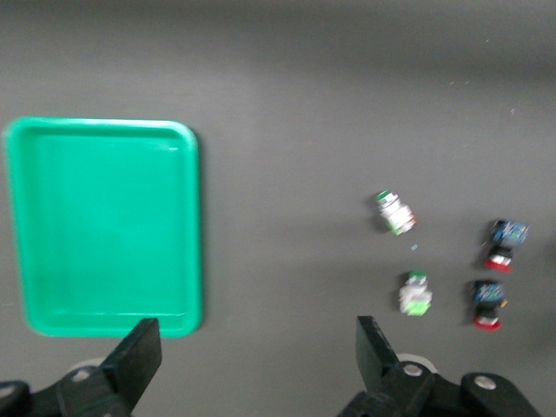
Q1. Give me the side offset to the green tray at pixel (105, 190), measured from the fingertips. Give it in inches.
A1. 10.2 to the left

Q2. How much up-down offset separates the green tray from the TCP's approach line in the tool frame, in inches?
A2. 2.5 up

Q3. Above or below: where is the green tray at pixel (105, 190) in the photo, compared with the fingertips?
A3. above

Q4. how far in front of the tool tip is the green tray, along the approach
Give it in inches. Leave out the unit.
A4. 14.0

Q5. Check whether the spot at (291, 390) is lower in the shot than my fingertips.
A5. yes

